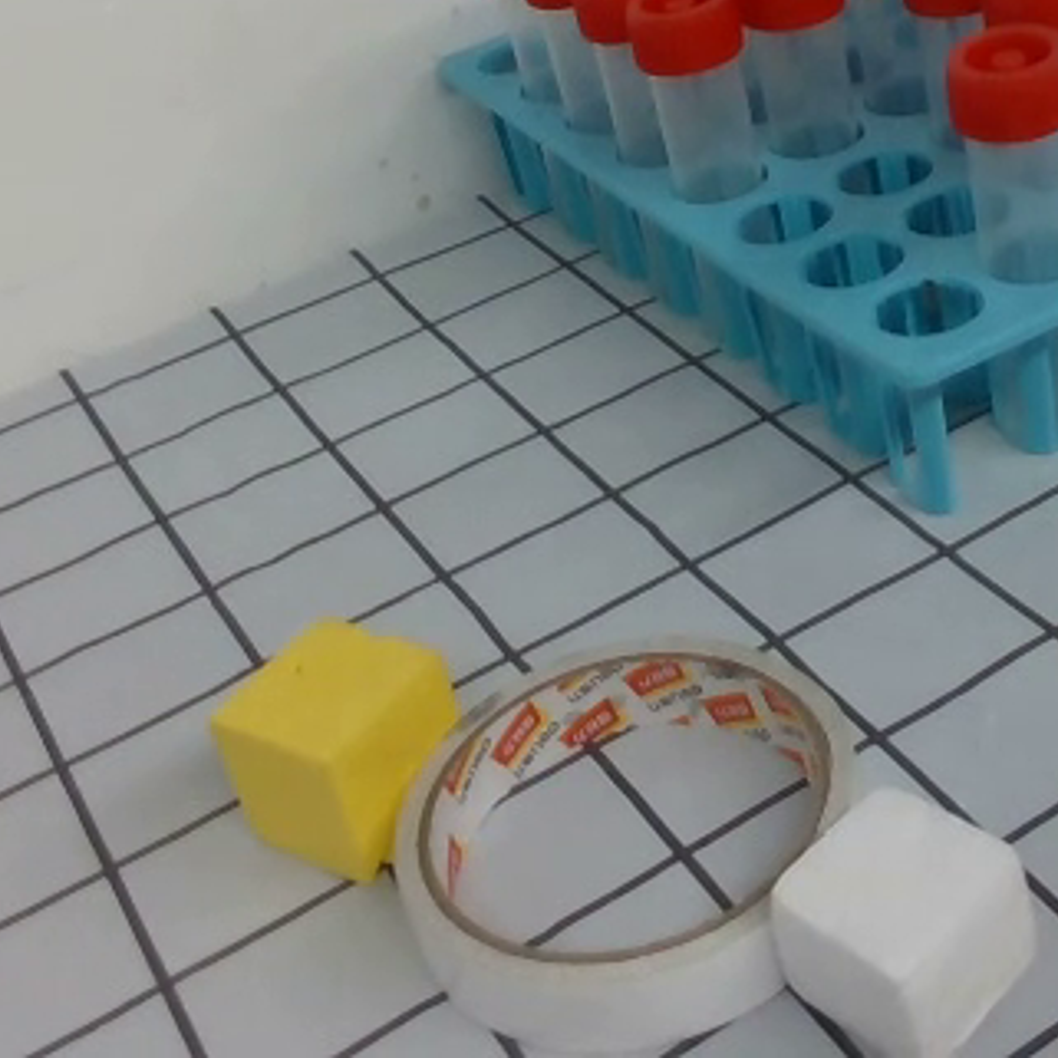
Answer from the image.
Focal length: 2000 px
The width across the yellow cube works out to 4 cm.
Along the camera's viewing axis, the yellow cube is 40 cm out.
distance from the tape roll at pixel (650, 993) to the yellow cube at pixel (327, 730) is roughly 9 cm
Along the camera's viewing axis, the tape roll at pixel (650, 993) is 36 cm out.
